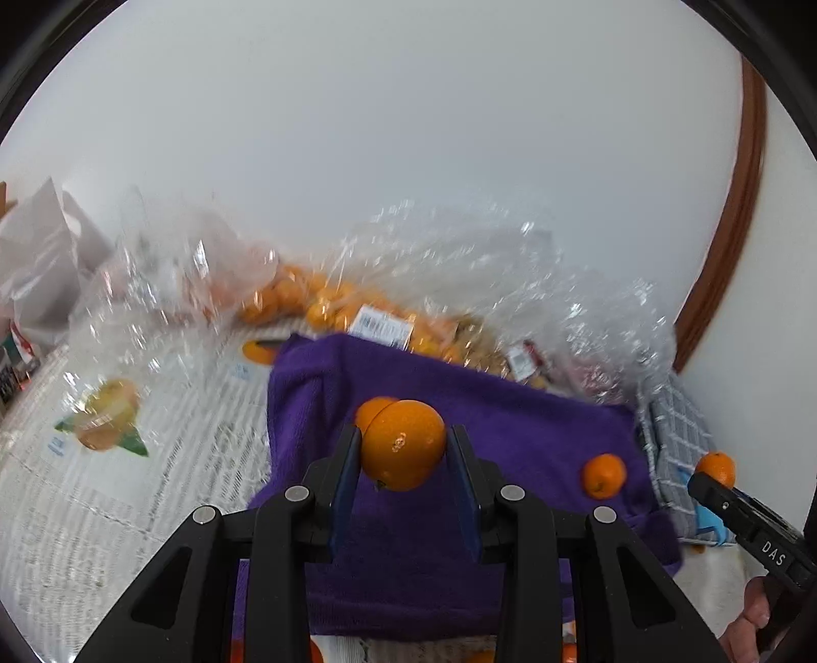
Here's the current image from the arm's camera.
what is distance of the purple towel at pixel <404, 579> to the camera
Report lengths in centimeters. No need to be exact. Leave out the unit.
14
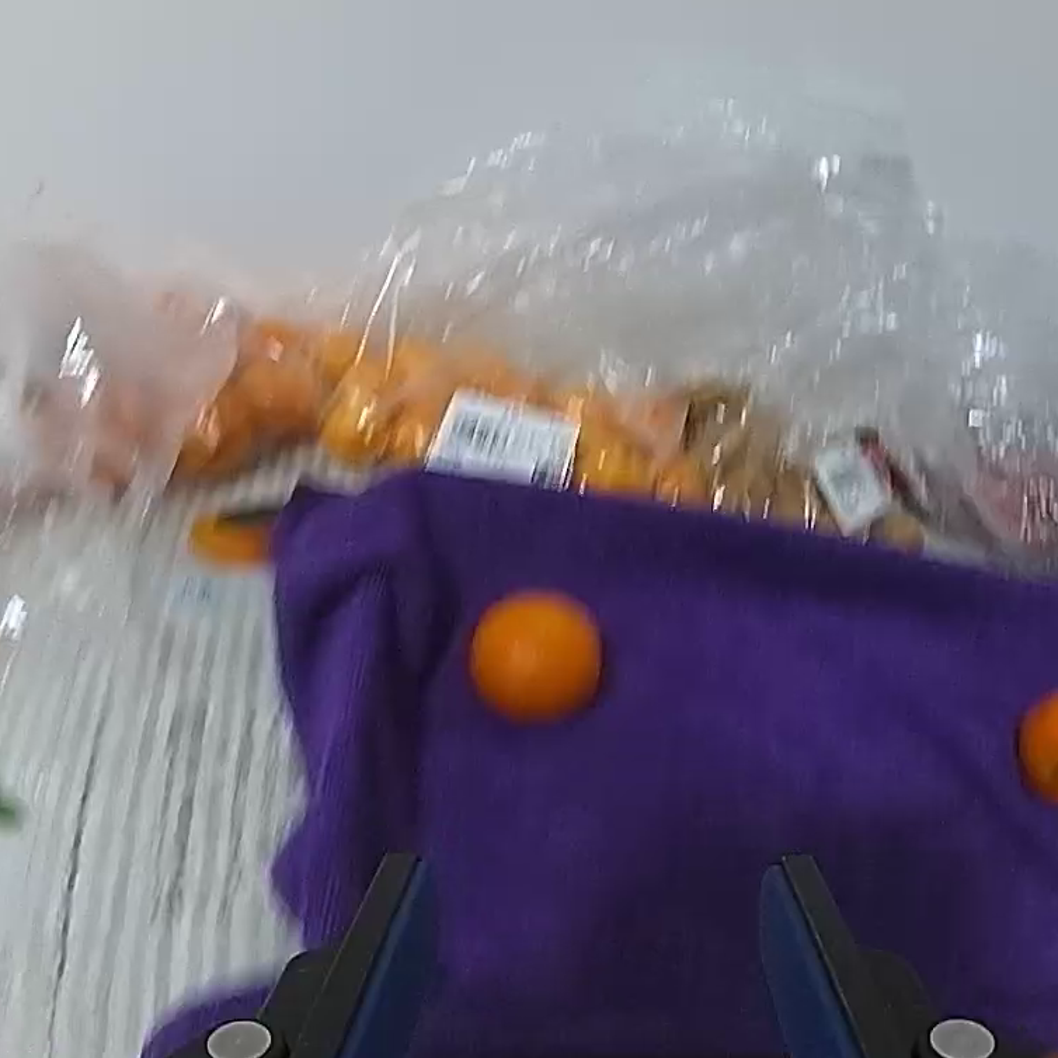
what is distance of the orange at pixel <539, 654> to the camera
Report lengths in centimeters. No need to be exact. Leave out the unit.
26
